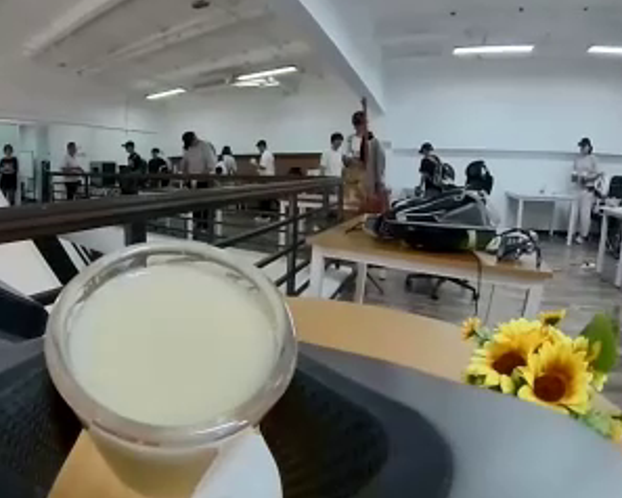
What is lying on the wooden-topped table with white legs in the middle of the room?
A black and grey bag is lying on the table.
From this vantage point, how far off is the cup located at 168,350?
Around 0.2 ft.
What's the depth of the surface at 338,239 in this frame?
It's 5.3 ft away.
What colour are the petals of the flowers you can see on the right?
Yellow
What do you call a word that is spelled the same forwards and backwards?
It is called a palindrome.
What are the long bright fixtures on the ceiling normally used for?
Lighting the room
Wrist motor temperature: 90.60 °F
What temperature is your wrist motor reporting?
90.60 °F
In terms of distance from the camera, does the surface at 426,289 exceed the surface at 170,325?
yes
